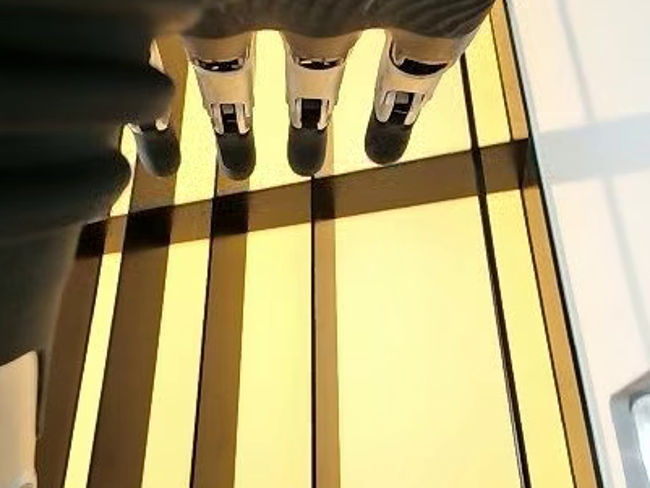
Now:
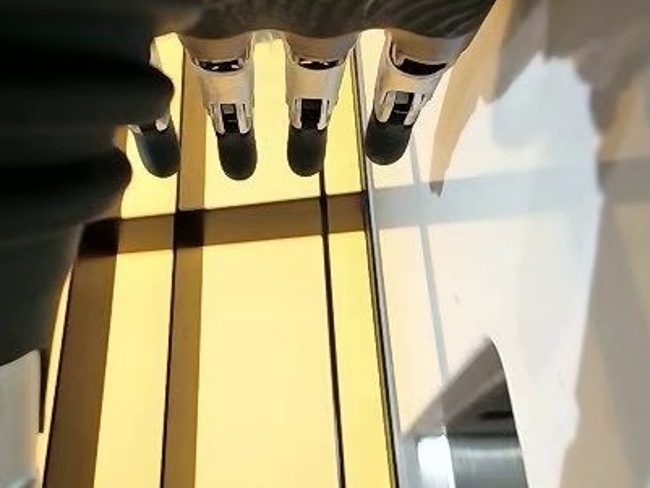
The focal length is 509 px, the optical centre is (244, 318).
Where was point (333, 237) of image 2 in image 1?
[490, 196]
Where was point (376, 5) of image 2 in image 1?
on the gripper
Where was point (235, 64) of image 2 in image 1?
on the gripper
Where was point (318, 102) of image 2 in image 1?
on the gripper
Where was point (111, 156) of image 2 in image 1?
on the gripper
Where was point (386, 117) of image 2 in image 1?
on the gripper
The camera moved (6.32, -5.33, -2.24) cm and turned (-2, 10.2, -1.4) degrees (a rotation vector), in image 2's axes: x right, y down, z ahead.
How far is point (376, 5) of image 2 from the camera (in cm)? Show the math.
Same point in image 1: it moves with the camera, so can't triangulate
Depth by eye ~ 8.6 cm
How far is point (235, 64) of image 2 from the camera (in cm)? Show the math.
Same point in image 1: it moves with the camera, so can't triangulate
Depth by eye ~ 12.6 cm
